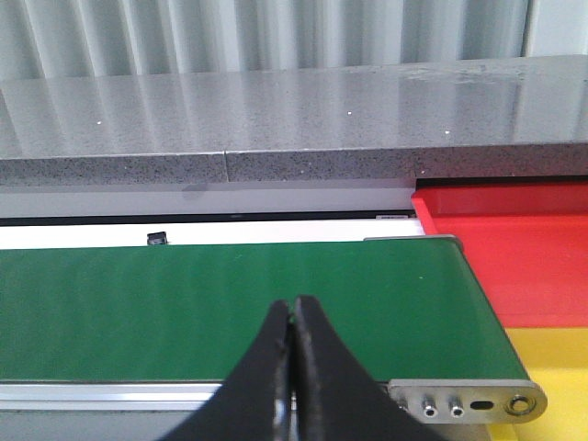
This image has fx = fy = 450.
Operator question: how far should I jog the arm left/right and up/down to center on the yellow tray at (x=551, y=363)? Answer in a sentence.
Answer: Move 18.3cm to the right and 14.7cm down to align with the yellow tray at (x=551, y=363).
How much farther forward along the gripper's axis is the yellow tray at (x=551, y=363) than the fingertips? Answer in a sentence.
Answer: The yellow tray at (x=551, y=363) is 17.2cm ahead.
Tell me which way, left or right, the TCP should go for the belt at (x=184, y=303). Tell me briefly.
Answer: The belt at (x=184, y=303)? left.
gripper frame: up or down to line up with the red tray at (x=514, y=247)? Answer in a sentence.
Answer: In the end effector's frame, pointing straight at the red tray at (x=514, y=247) requires the gripper to move down.
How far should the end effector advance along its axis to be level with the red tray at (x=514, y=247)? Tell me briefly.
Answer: The red tray at (x=514, y=247): 33.4cm.
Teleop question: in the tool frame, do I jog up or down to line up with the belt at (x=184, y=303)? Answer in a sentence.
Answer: In the gripper's own frame, pointing straight at the belt at (x=184, y=303) requires the gripper to move down.
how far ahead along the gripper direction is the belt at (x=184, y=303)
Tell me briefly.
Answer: About 17.6cm, forward only.
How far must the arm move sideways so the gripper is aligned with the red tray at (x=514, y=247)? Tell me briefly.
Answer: Approximately 22.6cm to the right.
